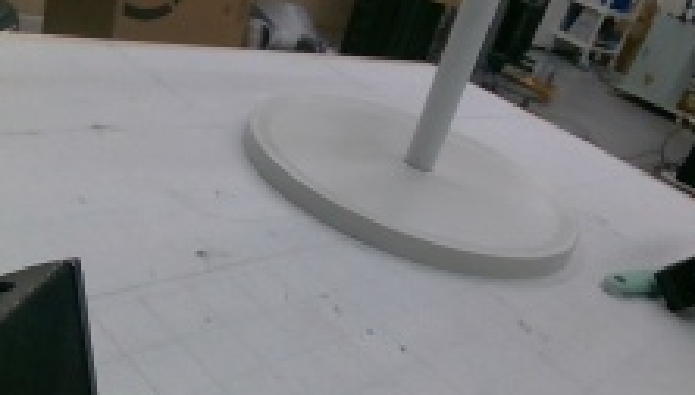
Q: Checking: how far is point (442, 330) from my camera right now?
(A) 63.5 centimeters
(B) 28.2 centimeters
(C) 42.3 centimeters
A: (B) 28.2 centimeters
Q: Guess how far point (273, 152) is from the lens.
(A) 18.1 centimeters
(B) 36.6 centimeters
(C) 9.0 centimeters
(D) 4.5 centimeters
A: (B) 36.6 centimeters
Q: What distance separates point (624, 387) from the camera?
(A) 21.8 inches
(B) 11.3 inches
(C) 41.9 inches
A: (B) 11.3 inches
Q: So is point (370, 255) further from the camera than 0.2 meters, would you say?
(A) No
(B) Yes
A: (B) Yes
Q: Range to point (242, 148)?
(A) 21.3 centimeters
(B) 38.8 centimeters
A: (B) 38.8 centimeters
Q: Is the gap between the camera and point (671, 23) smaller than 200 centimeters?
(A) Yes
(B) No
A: (B) No
